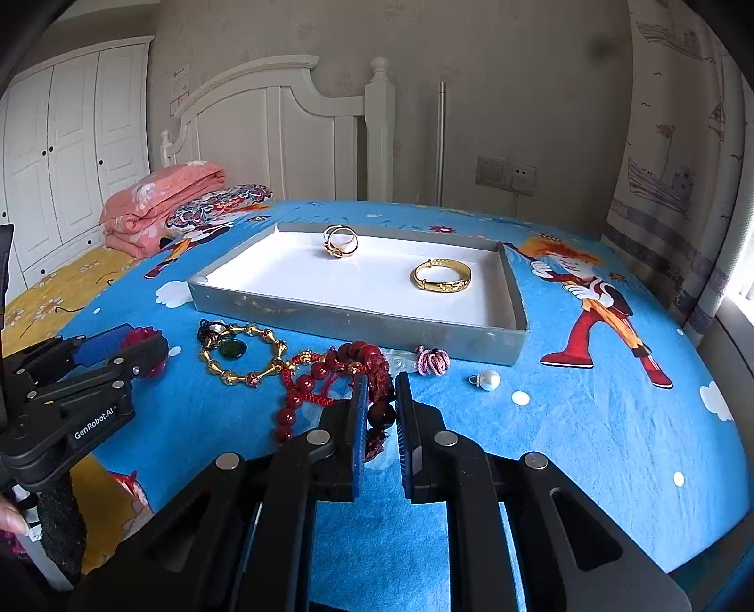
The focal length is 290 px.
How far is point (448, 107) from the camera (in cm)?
68.0
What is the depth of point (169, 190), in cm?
87.1
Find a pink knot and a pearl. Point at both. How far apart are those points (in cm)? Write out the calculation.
Pink knot: pixel (436, 362), depth ≈ 17.9 cm
Pearl: pixel (488, 379), depth ≈ 17.2 cm
Offset across the image ≈ 3.5 cm
Depth offset = 17.9 - 17.2 = 0.7 cm
Total distance = sqrt(offset across the image^2 + depth offset^2) = sqrt(3.5^2 + 0.7^2) = 3.6 cm
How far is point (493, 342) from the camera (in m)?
0.182
